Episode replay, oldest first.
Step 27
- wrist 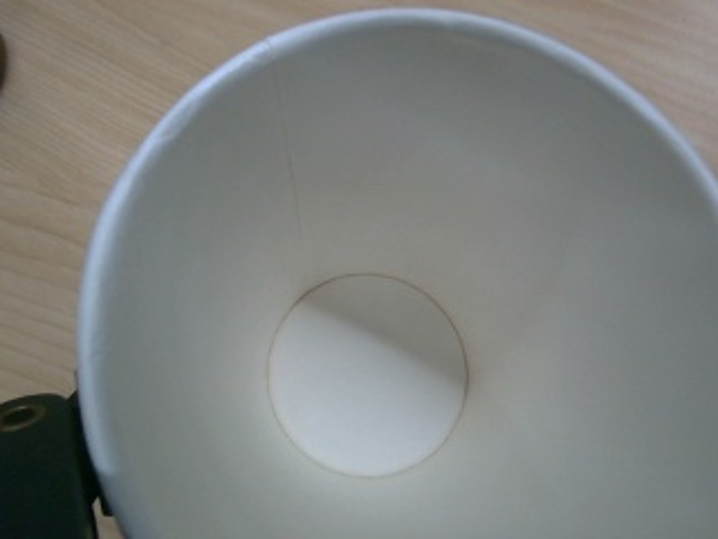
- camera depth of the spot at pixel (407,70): 7.9 cm
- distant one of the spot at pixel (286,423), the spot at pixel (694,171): the spot at pixel (286,423)
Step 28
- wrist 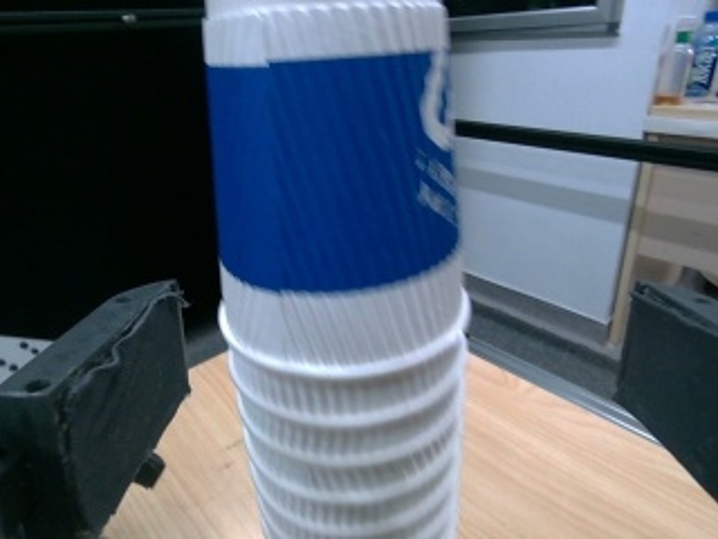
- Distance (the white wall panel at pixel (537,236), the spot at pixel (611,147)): 59.9 cm
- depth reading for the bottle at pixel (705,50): 125.8 cm
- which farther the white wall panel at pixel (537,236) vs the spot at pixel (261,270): the white wall panel at pixel (537,236)
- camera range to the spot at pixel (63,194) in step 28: 113.6 cm
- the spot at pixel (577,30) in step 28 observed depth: 134.3 cm
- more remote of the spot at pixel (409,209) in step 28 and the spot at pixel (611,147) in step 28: the spot at pixel (611,147) in step 28
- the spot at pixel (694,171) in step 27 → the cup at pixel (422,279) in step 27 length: 7.9 cm
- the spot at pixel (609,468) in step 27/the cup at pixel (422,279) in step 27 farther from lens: the cup at pixel (422,279) in step 27
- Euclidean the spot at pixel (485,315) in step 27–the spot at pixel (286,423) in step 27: 5.8 cm
